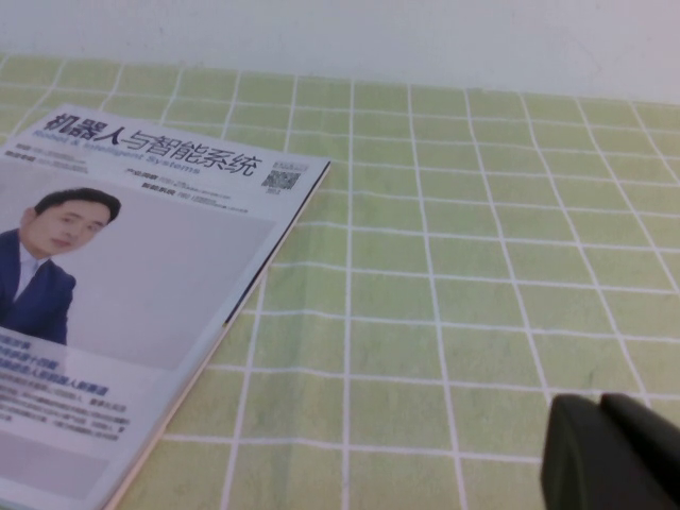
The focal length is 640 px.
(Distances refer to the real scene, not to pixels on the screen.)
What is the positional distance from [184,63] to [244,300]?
305 millimetres

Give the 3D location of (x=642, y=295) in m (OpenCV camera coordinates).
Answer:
(0.176, 0.015, 0.377)

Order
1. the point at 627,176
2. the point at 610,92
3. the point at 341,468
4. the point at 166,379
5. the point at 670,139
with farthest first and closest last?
the point at 610,92, the point at 670,139, the point at 627,176, the point at 166,379, the point at 341,468

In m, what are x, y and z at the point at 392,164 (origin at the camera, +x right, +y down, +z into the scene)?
(0.040, -0.077, 0.468)

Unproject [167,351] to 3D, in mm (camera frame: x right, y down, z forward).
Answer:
(-83, 40, 316)

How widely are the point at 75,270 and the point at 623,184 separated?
14.63 inches

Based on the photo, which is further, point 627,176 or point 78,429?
point 627,176

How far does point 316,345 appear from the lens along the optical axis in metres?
0.327

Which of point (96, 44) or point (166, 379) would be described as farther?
point (96, 44)

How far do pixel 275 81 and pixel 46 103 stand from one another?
0.183 m

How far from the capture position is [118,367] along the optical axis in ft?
1.004

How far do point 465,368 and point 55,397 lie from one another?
193mm

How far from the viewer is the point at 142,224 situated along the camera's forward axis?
39.0 cm

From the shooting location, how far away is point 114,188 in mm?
416

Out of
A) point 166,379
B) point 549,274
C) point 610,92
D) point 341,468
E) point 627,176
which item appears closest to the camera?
point 341,468

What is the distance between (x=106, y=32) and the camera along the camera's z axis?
0.549 metres

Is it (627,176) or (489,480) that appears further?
(627,176)

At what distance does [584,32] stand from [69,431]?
0.480 m

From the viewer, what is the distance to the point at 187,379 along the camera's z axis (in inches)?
11.94

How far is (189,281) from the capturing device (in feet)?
1.166

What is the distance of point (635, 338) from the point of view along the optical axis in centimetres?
35.0

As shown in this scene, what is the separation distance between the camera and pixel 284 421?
0.954ft

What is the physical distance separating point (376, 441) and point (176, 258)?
16.0 cm
